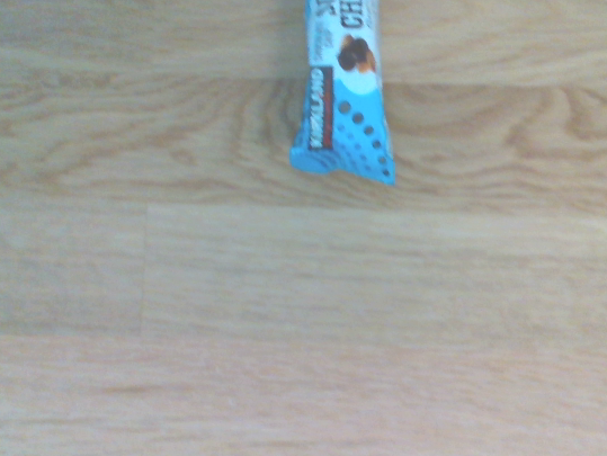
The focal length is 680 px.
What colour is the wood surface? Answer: Light brown
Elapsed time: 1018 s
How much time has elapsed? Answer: 1018 s
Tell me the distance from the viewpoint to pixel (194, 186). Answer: Its depth is about 27.1 centimetres.
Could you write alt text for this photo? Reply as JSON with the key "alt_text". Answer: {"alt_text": "A blue Kirkland snack wrapper lying on a light wood-grain surface, partly cut off at the top of the frame"}
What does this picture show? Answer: A wrapped Kirkland snack bar, mostly blue and white, lies on a wood-grain surface and runs off the top edge of the picture.
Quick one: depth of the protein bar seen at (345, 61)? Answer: 25.3 centimetres or so.
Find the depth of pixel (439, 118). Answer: 27.3 centimetres, roughly.
